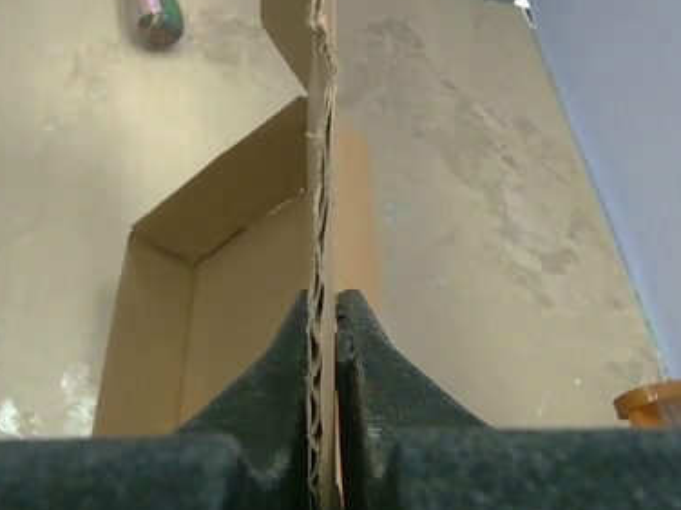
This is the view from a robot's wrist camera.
Prompt: Does the surface at (24,503) or the surface at (153,71) sit farther from the camera? Answer in JSON.
Response: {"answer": "surface at (153,71)"}

Prompt: Can you tell me which is farther away, the surface at (428,245) or the surface at (578,58)? Answer in JSON.
Response: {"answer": "surface at (578,58)"}

Prompt: Work out how far the surface at (665,266) is from the camera's viewpoint. In centimeters, please. Answer in JSON.
Response: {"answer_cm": 69.8}

Prompt: Which is closest to the camera between the surface at (426,134) and the surface at (593,425)? Answer in JSON.
Response: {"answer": "surface at (593,425)"}

